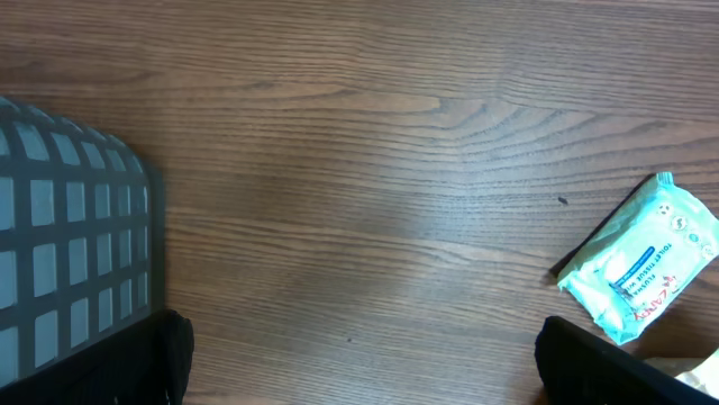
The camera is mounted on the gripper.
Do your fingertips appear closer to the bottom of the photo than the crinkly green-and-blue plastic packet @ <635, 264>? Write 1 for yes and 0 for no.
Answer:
1.
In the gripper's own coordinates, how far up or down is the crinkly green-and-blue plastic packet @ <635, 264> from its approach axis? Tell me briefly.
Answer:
The gripper should go 93 millimetres down.
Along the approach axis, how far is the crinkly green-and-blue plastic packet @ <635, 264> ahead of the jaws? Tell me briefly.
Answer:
Close to 158 millimetres.
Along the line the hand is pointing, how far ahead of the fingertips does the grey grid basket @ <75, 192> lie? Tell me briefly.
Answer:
122 millimetres forward.
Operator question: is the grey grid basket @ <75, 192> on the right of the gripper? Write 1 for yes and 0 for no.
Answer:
0
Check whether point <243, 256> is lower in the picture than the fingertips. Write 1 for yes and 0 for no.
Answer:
0.
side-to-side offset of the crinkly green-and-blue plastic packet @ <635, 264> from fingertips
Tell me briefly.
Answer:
It's 212 millimetres right.
